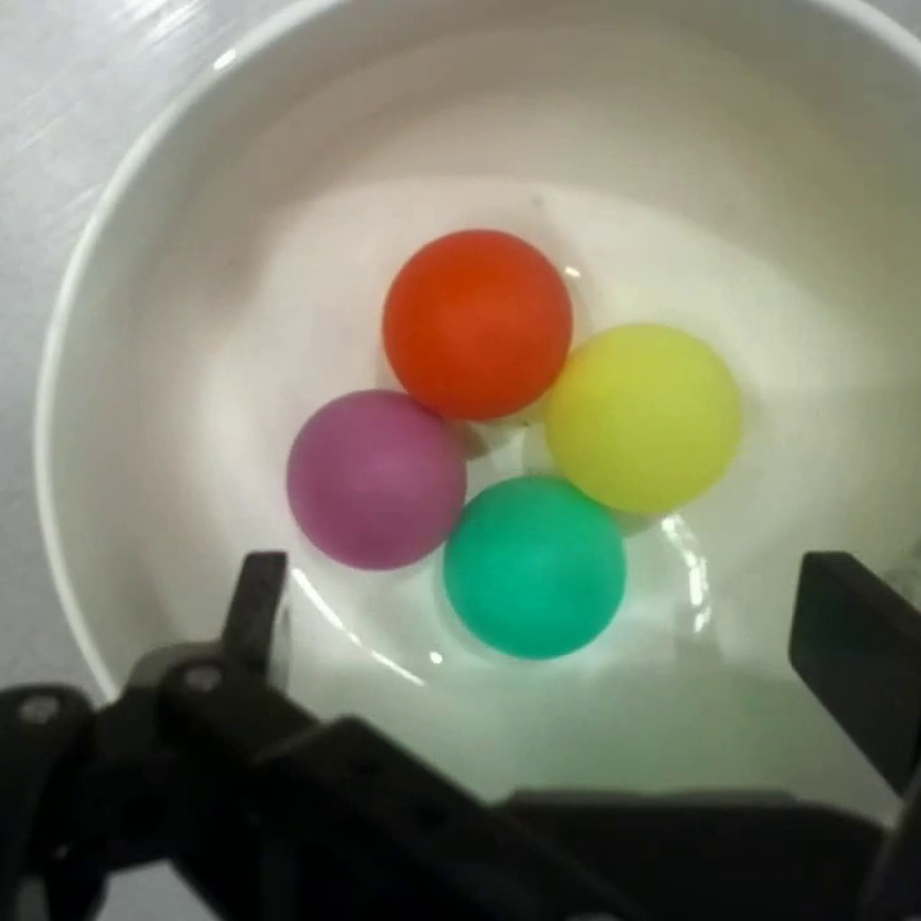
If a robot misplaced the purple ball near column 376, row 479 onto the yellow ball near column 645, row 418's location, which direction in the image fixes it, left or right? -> Left.
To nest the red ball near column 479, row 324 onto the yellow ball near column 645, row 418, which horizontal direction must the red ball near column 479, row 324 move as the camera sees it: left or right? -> Right.
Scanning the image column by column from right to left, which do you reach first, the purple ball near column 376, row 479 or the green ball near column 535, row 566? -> The green ball.
